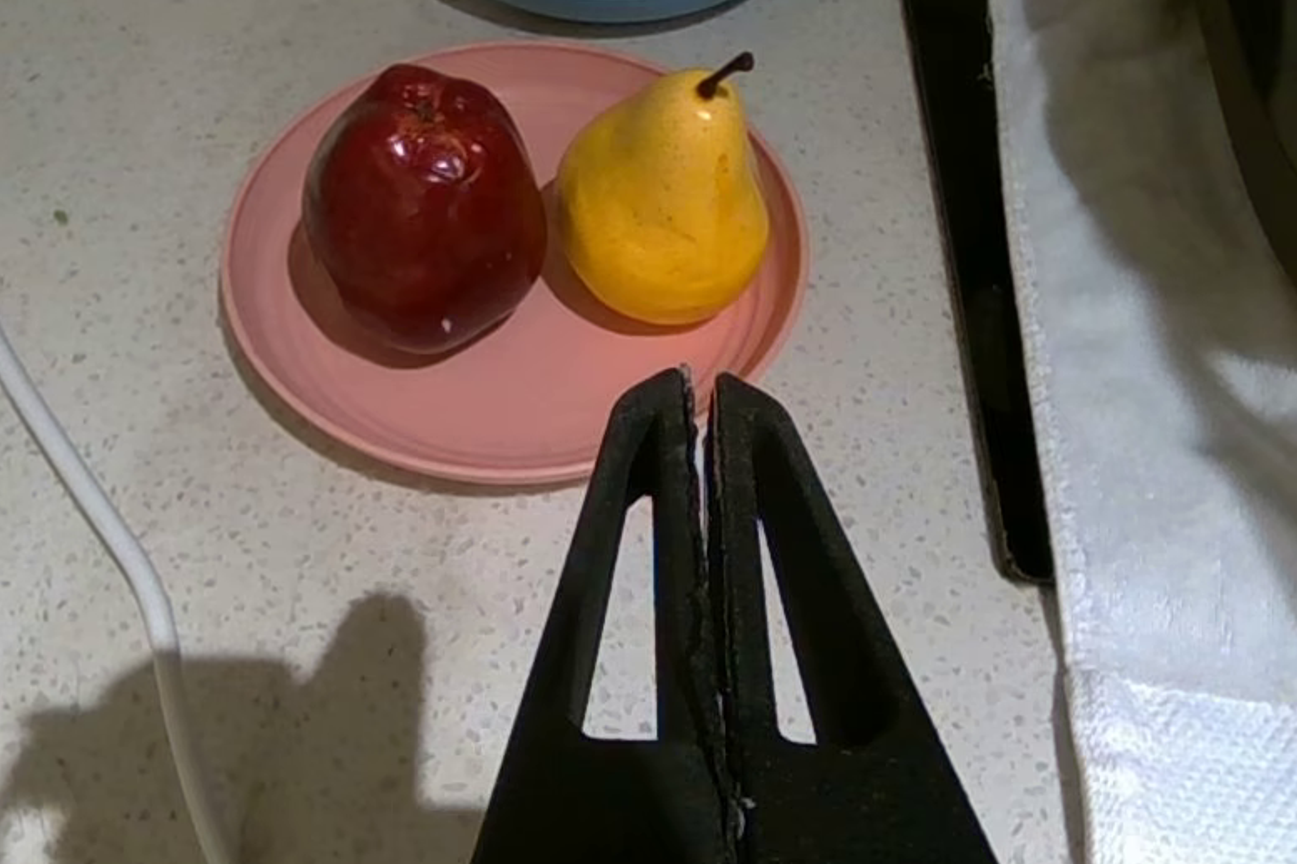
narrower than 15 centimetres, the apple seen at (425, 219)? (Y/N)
Y

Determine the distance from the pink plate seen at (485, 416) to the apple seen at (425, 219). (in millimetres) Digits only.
71

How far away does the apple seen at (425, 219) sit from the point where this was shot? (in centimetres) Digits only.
31.6

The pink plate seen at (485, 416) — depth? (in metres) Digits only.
0.358

